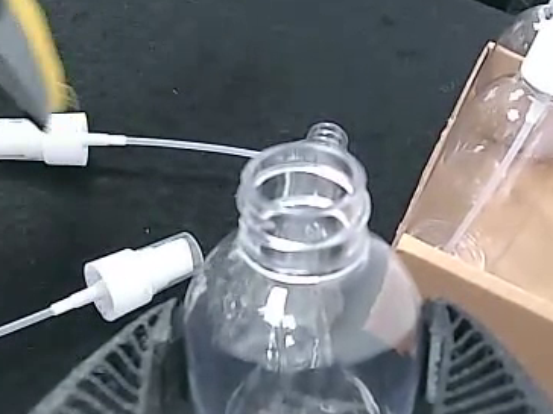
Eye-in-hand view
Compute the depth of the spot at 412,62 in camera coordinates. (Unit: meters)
0.41
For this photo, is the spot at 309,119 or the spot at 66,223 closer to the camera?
spot at 66,223
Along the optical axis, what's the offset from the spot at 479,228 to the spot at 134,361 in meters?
-0.18
